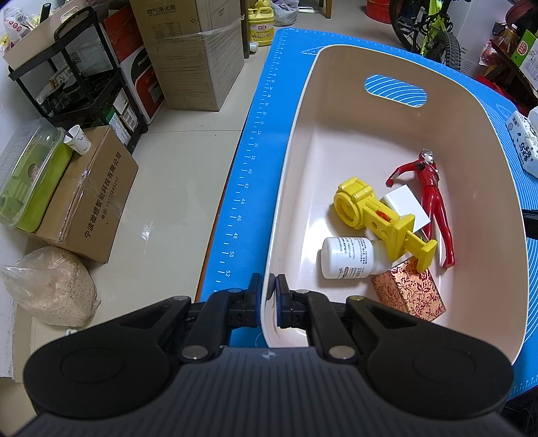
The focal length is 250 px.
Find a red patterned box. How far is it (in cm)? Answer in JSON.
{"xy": [408, 292], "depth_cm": 16.8}
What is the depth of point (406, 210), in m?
0.206
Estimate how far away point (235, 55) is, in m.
0.916
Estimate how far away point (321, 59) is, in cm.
20.2
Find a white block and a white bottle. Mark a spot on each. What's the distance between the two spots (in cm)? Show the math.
White block: at (405, 203), depth ≈ 20.9 cm
White bottle: at (348, 256), depth ≈ 19.7 cm
Offset across the image ≈ 7.7 cm
Depth offset = 20.9 - 19.7 = 1.2 cm
Straight-line distance = sqrt(offset across the image^2 + depth offset^2) = sqrt(7.7^2 + 1.2^2) = 7.8 cm
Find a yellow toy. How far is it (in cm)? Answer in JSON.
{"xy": [377, 218], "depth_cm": 19.2}
